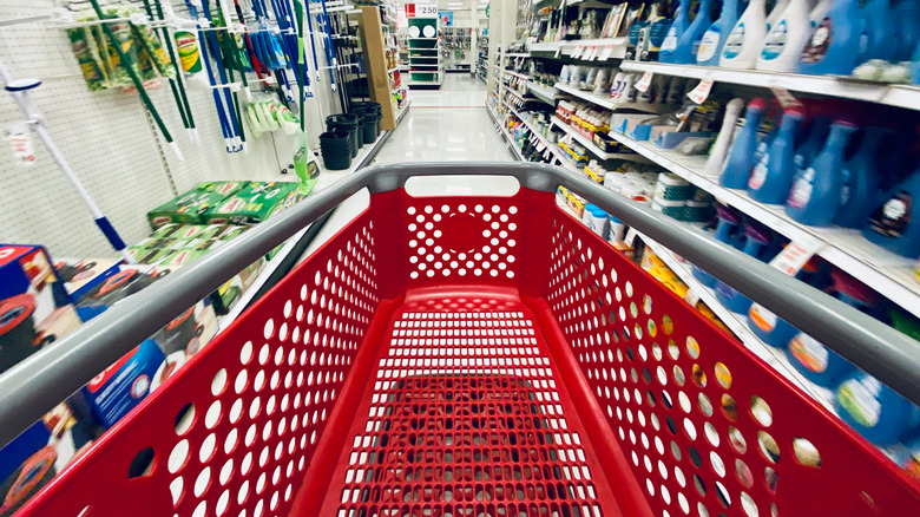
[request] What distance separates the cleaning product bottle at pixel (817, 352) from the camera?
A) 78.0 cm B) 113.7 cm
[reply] B)
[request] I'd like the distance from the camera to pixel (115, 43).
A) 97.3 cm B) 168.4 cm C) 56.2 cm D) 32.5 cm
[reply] B)
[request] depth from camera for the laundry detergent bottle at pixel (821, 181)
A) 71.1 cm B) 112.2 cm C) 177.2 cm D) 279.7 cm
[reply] B)
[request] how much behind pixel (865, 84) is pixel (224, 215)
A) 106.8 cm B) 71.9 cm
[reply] A)
